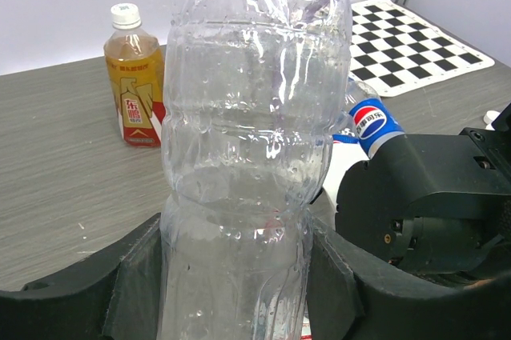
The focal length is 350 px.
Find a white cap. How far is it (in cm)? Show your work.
Pixel: (125, 10)
Edge pixels: (112, 18), (138, 13)
Apparent size = sqrt((138 - 112)^2 + (18 - 13)^2) = 26 px
Actual size ≈ 2.8 cm
Depth = focal length * actual size / apparent size = 350 * 2.8 / 26 = 37.7 cm
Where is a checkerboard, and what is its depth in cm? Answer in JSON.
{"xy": [408, 56], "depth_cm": 71.1}
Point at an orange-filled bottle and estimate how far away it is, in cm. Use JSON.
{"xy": [134, 58], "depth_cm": 39.5}
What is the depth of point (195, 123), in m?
0.101
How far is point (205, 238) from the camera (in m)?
0.106
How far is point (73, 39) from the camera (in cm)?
62.6
